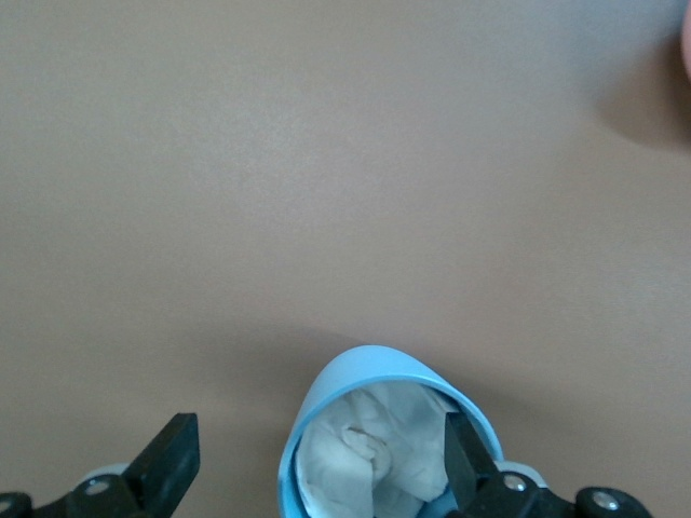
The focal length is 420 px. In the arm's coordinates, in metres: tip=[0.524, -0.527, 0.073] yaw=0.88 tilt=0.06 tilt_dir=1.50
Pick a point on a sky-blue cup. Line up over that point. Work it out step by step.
Sky-blue cup: pixel (373, 378)
Going straight down, the gripper lands at: (323, 392)
Error right in the picture: about 0.021 m
Error up in the picture: about 0.016 m
Picture right, in the arm's axes = (cos(yaw), sin(yaw)) = (cos(0.88), sin(0.88)) = (0.637, 0.771)
Picture up, in the arm's axes = (-sin(yaw), cos(yaw)) = (-0.771, 0.637)
Move = error right * picture right + error up * picture up = 0.021 * (0.637, 0.771) + 0.016 * (-0.771, 0.637) = (0.001, 0.026) m
New position = tip + move = (0.524, -0.527) + (0.001, 0.026) = (0.525, -0.501) m
Distance to move = sqrt(0.001^2 + 0.026^2) = 0.026 m
Lined up already (within 0.02 m)? 0.026 >= 0.02, so no
